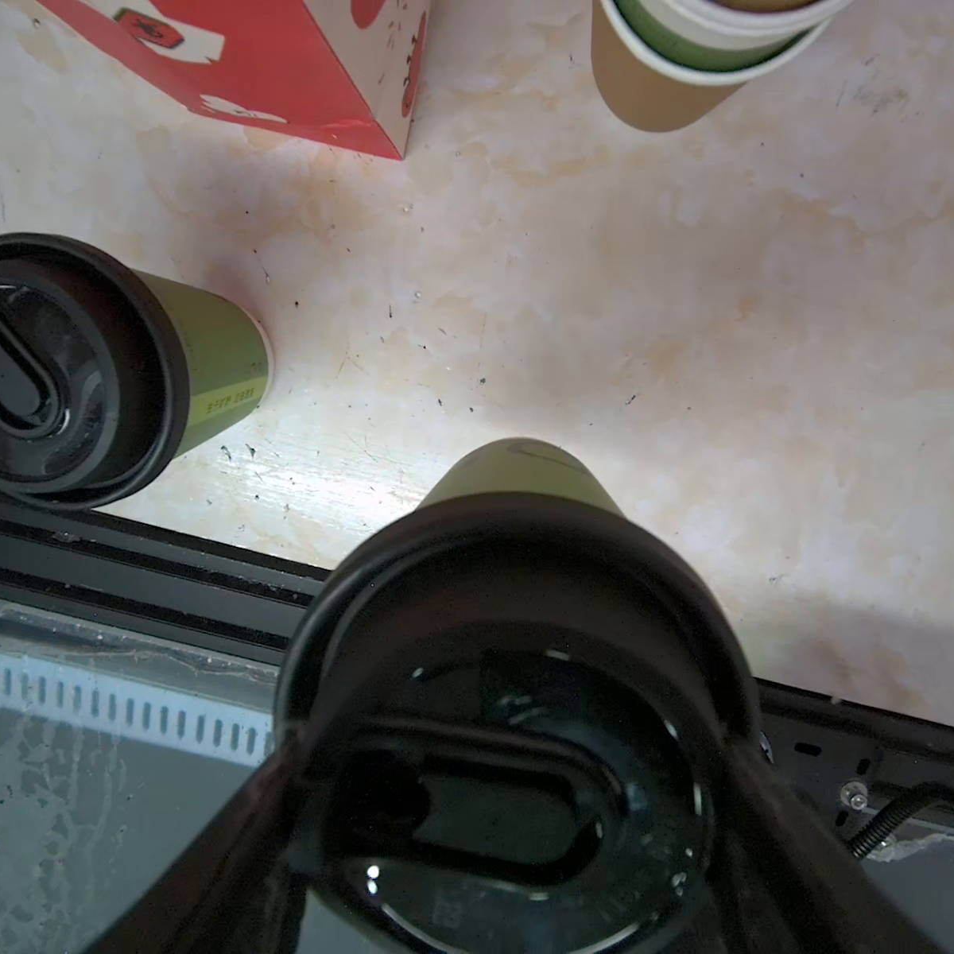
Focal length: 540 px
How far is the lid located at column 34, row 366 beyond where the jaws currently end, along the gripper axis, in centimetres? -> 10.3 centimetres
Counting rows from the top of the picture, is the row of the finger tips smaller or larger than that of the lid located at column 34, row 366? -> larger
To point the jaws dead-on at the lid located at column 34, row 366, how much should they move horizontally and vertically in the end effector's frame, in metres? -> 0.148 metres to the left, 0.034 metres up
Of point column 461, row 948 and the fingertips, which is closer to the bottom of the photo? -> point column 461, row 948
